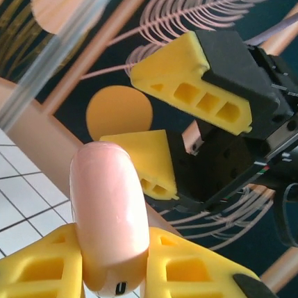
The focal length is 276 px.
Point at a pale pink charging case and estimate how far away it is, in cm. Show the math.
Position in the image: (104, 217)
Edge pixels: (97, 141), (124, 293)
Apparent span = sqrt((124 - 97)^2 + (293 - 141)^2) = 154 px
Real span ≈ 4.3 cm
Depth = focal length * real span / apparent span = 276 * 4.3 / 154 = 7.7 cm
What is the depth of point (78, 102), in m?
0.76
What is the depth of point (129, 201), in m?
0.07
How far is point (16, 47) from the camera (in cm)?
66.3
